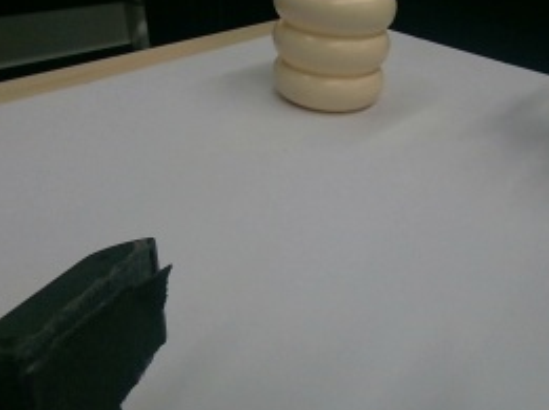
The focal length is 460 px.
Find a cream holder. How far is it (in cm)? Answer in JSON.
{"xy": [337, 7], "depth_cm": 34.2}
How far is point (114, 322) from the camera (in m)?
0.07
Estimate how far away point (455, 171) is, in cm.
34.2
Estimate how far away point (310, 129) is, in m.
0.37
